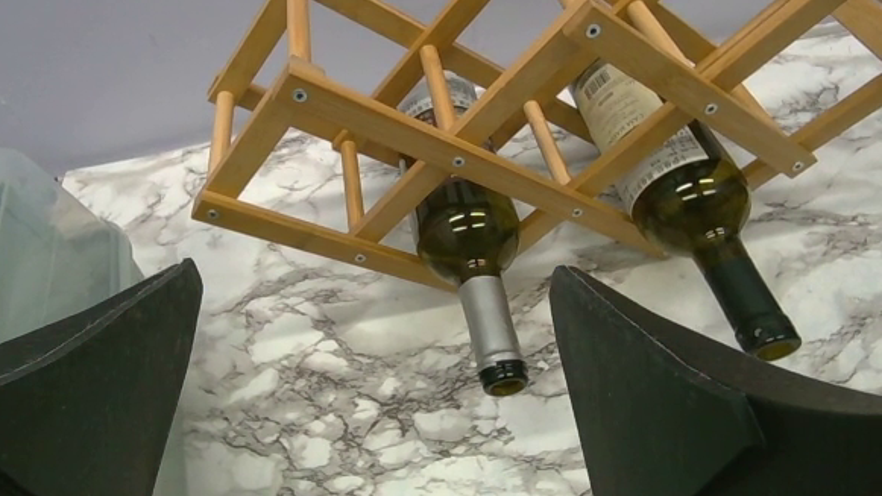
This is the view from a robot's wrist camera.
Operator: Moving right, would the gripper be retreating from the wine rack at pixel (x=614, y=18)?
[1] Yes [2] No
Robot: [2]
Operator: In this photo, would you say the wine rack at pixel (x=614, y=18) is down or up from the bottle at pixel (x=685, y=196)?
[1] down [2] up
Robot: [2]
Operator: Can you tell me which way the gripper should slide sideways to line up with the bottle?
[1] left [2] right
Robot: [2]
